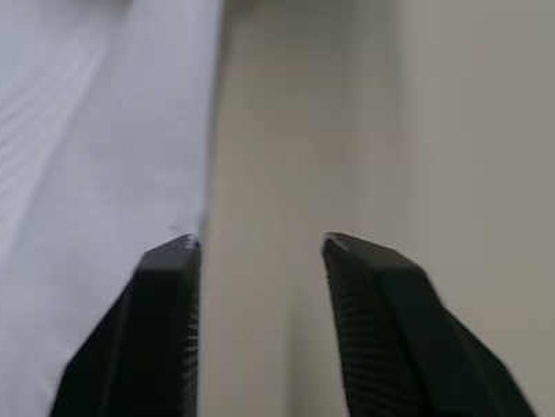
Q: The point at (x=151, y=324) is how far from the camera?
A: 6.7 cm
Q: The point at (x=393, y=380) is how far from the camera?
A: 6.9 cm
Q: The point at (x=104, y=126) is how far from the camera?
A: 13.0 cm
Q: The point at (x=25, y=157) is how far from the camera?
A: 13.0 cm
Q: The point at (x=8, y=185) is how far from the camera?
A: 12.6 cm
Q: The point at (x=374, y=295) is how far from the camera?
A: 7.5 cm
